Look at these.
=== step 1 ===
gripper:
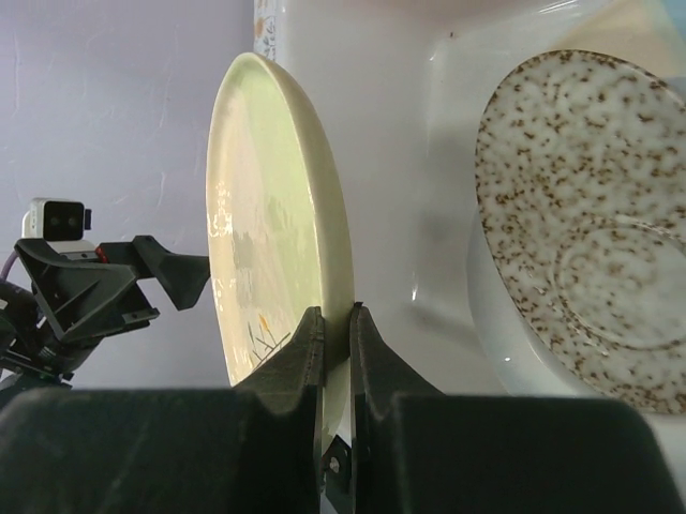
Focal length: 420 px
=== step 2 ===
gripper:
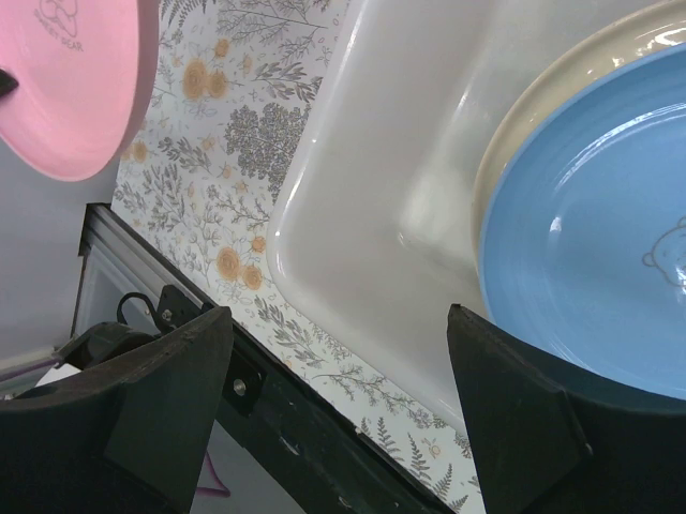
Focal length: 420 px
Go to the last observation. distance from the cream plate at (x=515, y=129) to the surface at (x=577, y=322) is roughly 113 mm
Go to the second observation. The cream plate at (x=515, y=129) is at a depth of 234 mm.
